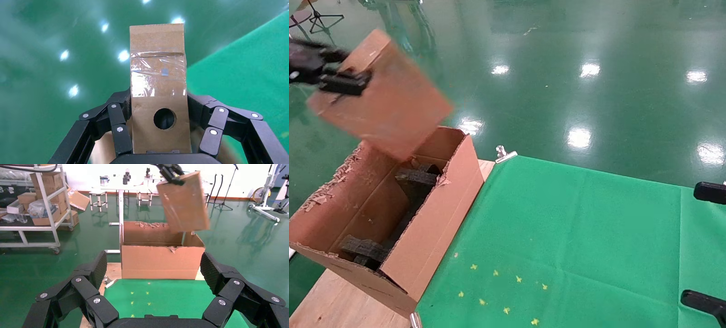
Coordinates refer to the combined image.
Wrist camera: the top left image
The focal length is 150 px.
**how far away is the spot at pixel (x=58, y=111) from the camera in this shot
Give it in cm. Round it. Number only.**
65

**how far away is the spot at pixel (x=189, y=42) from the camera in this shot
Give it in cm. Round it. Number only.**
65

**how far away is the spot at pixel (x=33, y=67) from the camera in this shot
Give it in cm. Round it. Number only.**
71

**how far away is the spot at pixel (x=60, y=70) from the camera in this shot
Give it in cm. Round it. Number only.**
70

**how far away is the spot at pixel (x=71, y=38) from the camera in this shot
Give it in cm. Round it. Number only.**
74

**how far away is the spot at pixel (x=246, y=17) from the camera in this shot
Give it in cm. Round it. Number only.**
63

